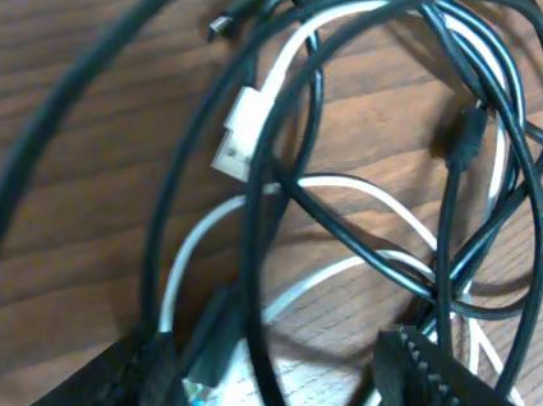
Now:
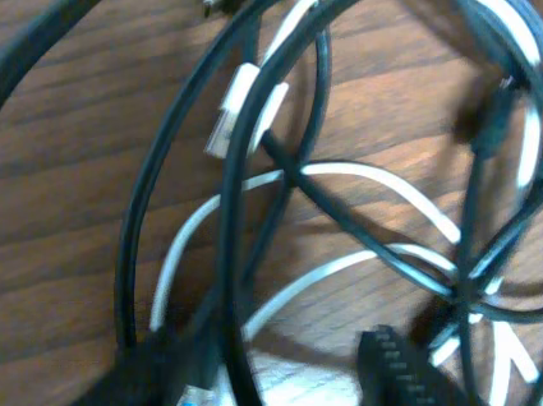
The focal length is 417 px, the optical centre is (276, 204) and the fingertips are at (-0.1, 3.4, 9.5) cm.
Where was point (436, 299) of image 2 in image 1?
[416, 299]
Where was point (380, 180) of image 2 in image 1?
[367, 191]
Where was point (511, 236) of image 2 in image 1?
[482, 241]
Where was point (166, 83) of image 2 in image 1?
[169, 102]
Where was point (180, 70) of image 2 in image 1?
[182, 90]
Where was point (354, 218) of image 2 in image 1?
[344, 227]
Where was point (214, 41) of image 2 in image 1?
[220, 65]
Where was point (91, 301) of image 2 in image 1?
[100, 308]
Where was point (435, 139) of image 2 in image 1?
[414, 154]
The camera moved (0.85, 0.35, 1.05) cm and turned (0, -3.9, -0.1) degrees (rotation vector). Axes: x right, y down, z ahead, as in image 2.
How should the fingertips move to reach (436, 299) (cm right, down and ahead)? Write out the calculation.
Same point in image 1: (416, 299)
Lens distortion: small
With the camera's turn undone = (416, 299) rotated by (0, 3.9, 0.1) degrees = (448, 302)
Disparity in x = 448 − 436 = 12 px
Pixels from centre = 448 − 276 = 172 px
Depth = (focal length × move right − pixels from centre × move ahead) / disparity = (417 × 0.85 − 172 × 1.05) / 12 = (354.45 − 180.6) / 12 = 173.85 / 12 = 14.5 cm
Right of the camera = (x − centre x) × depth / focal length = (436 − 276) × 14.5 / 417 = 5.6 cm
Down from the camera = (y − centre y) × depth / focal length = (299 − 204) × 14.5 / 417 = 3.3 cm
From the fingertips = (right, down, depth) − fingertips = (5.6, 3.3, 14.5) − (-0.1, 3.4, 9.5) = (5.7, -0.1, 5.0) cm
Between the fingers? no
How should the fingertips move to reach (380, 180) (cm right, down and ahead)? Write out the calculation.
Same point in image 1: (367, 191)
Lens distortion: small
With the camera's turn undone = (367, 191) rotated by (0, 3.9, 0.1) degrees = (397, 191)
Disparity in x = 397 − 380 = 17 px
Pixels from centre = 397 − 276 = 121 px
Depth = (focal length × move right − pixels from centre × move ahead) / disparity = (417 × 0.85 − 121 × 1.05) / 17 = (354.45 − 127.05) / 17 = 227.4 / 17 = 13.4 cm
Right of the camera = (x − centre x) × depth / focal length = (380 − 276) × 13.4 / 417 = 3.3 cm
Down from the camera = (y − centre y) × depth / focal length = (180 − 204) × 13.4 / 417 = -0.8 cm
From the fingertips = (right, down, depth) − fingertips = (3.3, -0.8, 13.4) − (-0.1, 3.4, 9.5) = (3.4, -4.2, 3.9) cm
Between the fingers? no
